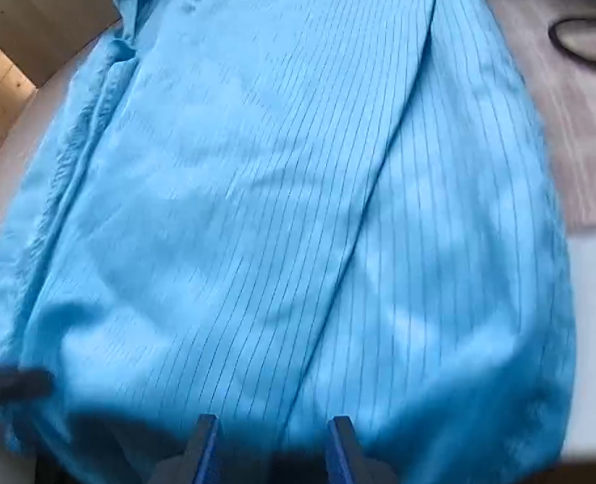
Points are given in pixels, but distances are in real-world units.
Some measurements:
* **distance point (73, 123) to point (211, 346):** 0.271 m
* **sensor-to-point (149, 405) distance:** 0.131 m
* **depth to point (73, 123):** 0.299 m
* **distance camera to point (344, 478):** 0.078 m
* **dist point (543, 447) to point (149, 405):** 0.136 m
